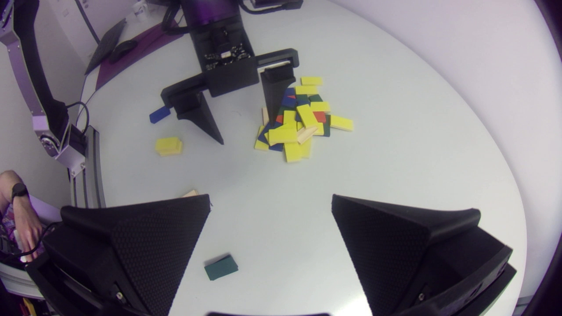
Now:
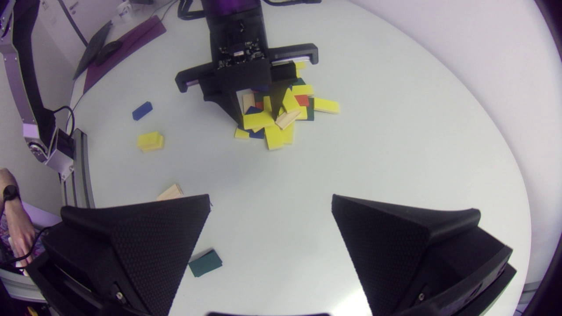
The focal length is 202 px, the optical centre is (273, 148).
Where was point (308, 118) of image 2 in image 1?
[324, 134]
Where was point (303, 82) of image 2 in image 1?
[320, 99]
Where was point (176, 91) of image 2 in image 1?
hidden
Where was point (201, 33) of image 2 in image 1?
hidden
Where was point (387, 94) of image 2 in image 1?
[397, 114]
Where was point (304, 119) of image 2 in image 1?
[321, 135]
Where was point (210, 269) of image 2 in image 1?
[225, 273]
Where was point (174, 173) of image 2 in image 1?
[192, 178]
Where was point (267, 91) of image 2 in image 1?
[287, 106]
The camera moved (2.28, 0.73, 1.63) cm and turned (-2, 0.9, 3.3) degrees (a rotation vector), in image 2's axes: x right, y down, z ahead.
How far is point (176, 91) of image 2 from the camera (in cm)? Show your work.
Same point in image 1: hidden, so can't triangulate
Depth ~ 35.3 cm
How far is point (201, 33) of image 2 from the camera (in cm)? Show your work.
Same point in image 1: hidden, so can't triangulate
Depth ~ 44.8 cm
